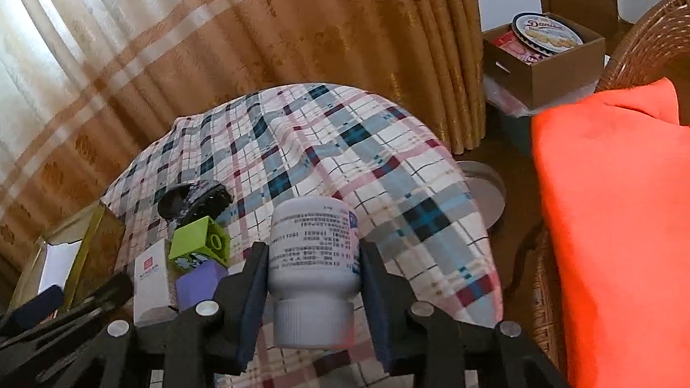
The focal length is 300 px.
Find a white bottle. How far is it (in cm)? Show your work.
Location: (314, 267)
Edges: (268, 272), (359, 272)
Apparent size = 359 − 268 = 91 px
True size ≈ 3.1 cm
Distance = focal length × true size / apparent size = 300 × 3.1 / 91 = 10.2 cm
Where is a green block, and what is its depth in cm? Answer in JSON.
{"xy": [199, 238], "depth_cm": 21.2}
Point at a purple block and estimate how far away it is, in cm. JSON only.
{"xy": [197, 285], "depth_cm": 19.4}
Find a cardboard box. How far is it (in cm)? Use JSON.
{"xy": [540, 82], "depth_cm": 59.1}
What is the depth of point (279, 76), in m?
0.633
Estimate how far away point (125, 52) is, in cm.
51.2
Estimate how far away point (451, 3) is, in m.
0.595
